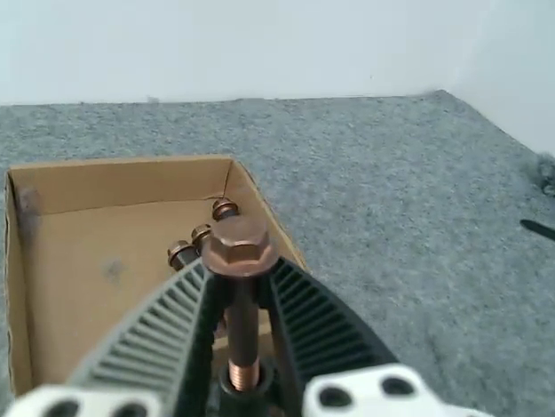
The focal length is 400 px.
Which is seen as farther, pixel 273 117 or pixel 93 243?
pixel 273 117

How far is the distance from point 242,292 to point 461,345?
9.51 inches

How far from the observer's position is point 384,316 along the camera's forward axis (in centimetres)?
29.6

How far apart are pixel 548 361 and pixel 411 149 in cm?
26.2

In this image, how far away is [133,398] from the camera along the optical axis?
0.07 metres

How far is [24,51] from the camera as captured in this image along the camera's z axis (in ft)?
1.06

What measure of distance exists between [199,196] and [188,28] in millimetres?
165

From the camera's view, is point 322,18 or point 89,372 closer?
point 89,372

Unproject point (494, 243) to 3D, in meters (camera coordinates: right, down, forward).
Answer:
(0.209, 0.033, 0.388)

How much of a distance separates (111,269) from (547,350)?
32.7 cm

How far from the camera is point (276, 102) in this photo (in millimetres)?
485

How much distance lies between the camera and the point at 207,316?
0.10 meters

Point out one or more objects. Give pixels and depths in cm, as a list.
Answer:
- copper bolt (240, 254): 10.9 cm

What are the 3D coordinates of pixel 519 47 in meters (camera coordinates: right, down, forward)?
(0.339, -0.225, 0.564)

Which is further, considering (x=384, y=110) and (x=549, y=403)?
(x=384, y=110)

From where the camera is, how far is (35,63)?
1.101 feet

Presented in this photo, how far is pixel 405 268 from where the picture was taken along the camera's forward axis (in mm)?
336

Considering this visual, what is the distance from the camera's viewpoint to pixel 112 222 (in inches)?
11.26
